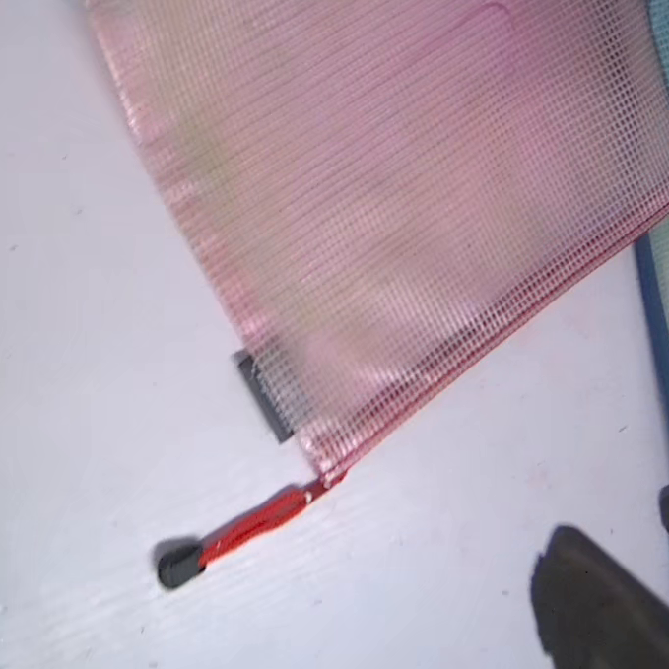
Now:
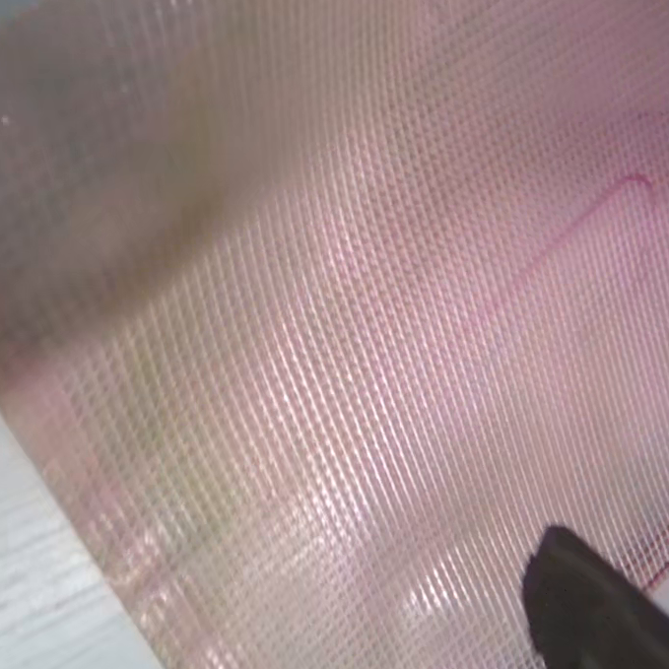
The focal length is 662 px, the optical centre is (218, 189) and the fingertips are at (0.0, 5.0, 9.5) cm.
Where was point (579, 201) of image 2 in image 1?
[451, 16]
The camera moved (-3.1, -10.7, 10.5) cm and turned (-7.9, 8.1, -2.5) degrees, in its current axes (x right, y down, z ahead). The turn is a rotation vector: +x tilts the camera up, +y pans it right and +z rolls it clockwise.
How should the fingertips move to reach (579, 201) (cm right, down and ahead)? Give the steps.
Same point in image 1: (451, 16)
Lens distortion: small
Without the rotation = (451, 16) rotated by (7.9, -8.1, 2.5) degrees = (367, -68)
Disparity in y = -68 - 201 = -269 px
Pixels from centre = -68 - 189 = -257 px
Depth = (focal length · move down - pixels from centre · move ahead) / disparity = (662 · (-10.7) - (-257) · 10.5) / (-269) = (-7083.4 - (-2698.5)) / (-269) = -4384.9 / (-269) = 16.3 cm
Right of the camera = (x - centre x) · depth / focal length = (579 - 218) · 16.3 / 662 = 8.9 cm
Down from the camera = (y - centre y) · depth / focal length = (201 - 189) · 16.3 / 662 = 0.3 cm
From the fingertips = (right, down, depth) - fingertips = (8.9, 0.3, 16.3) - (0.0, 5.0, 9.5) = (8.9, -4.7, 6.8) cm
Is that point where the fingertips would close? no
